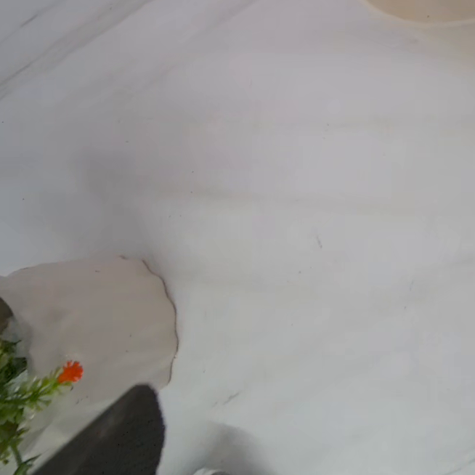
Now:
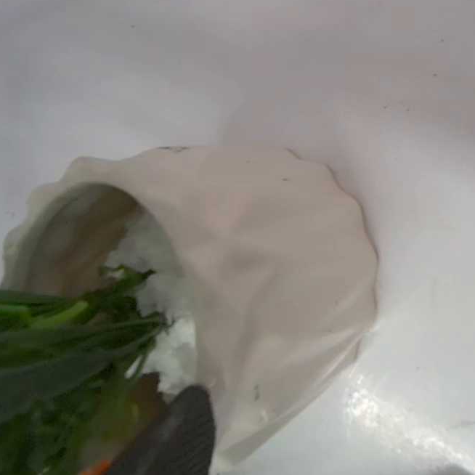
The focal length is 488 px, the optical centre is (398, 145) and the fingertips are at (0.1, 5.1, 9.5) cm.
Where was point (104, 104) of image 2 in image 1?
[5, 253]
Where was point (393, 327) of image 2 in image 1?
[186, 350]
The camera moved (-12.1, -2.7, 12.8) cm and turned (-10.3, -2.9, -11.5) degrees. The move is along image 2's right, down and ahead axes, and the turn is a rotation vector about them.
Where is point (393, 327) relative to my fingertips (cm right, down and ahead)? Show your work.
In image 1: (186, 350)
Lens distortion: small
Without the rotation = (186, 350) rotated by (10.3, 2.9, 11.5) degrees = (199, 211)
Shift in x = 199 − 393 = -194 px
Pixels from centre = 199 − 398 = -199 px
Depth = (focal length × move right − pixels from centre × move ahead) / shift = (488 × (-12.1) − (-199) × 12.8) / (-194) = (-5904.8 − (-2547.2)) / (-194) = -3357.6 / (-194) = 17.3 cm
Right of the camera ≈ -0.2 cm
Down from the camera ≈ 6.0 cm
Offset = (right, down, depth) − fingertips = (-0.2, 6.0, 17.3) − (0.1, 5.1, 9.5) = (-0.3, 0.9, 7.8) cm
If I closed now, would that point be between the fingertips? no
